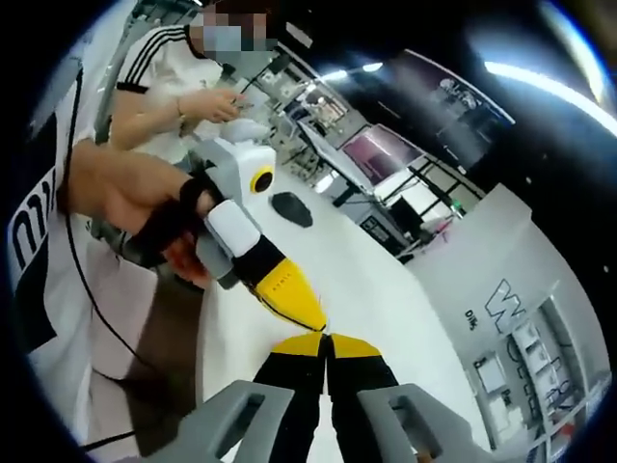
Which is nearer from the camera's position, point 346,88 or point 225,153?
point 225,153

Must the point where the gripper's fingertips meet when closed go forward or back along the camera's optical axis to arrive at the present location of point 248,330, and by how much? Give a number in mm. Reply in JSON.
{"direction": "forward", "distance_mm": 47}

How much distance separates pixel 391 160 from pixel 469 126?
13.04 inches

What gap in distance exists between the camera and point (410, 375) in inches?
13.07

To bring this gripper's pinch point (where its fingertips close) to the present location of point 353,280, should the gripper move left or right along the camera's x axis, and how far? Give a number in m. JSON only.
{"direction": "right", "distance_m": 0.059}

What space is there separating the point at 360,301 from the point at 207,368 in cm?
32.4

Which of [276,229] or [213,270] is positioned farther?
[276,229]

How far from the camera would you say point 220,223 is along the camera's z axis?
0.109m

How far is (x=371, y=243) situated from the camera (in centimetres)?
80.6

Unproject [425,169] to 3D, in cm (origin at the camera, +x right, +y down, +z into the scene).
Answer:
(242.4, -165.9, 409.6)

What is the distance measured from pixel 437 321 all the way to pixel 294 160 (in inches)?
155.85

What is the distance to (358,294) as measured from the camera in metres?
0.408

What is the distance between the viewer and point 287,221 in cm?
38.7

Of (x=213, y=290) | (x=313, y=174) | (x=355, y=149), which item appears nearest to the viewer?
(x=213, y=290)

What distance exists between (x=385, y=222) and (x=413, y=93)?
192.7 cm

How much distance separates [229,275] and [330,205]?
609mm

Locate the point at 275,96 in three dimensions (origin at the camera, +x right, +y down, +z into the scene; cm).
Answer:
(-114.8, -355.4, 402.5)

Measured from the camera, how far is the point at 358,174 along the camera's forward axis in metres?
0.703

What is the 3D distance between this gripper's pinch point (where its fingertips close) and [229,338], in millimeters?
102

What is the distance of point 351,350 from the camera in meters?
0.085

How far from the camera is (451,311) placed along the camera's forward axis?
225.5 cm

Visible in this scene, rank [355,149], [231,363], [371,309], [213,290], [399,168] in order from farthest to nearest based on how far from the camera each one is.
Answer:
[355,149], [399,168], [371,309], [213,290], [231,363]

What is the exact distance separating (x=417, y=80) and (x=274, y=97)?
4813mm

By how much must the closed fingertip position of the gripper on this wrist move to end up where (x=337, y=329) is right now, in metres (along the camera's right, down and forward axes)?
(0.013, 0.076, 0.153)

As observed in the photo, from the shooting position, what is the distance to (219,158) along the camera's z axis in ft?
0.378

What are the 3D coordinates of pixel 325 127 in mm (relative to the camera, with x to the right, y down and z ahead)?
(96, -2878, 4634)

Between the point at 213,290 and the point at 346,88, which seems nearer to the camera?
the point at 213,290
